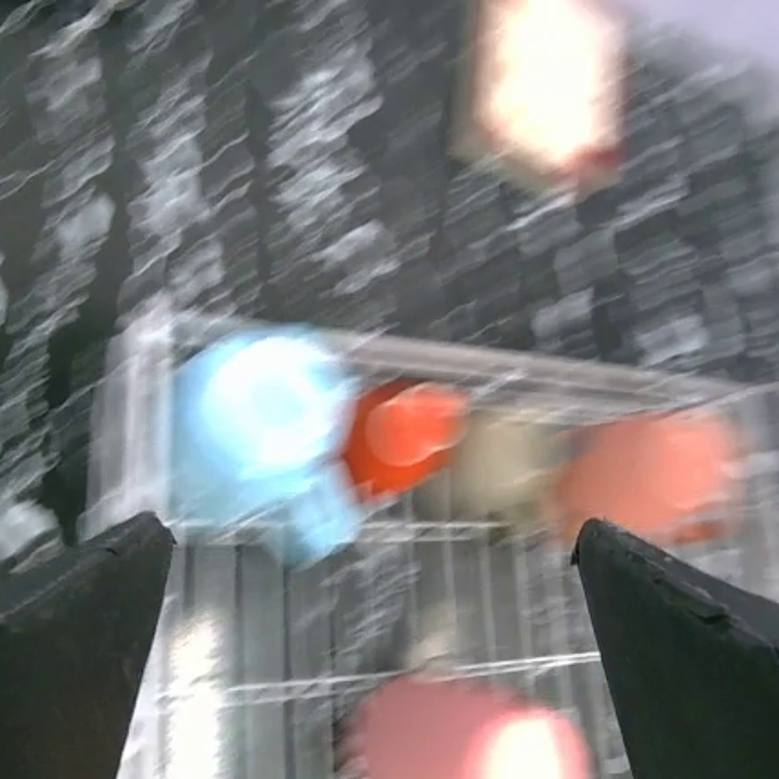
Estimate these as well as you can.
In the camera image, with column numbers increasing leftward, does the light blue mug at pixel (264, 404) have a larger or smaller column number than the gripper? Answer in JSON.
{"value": "larger"}

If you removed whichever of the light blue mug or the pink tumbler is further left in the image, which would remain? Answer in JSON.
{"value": "the pink tumbler"}

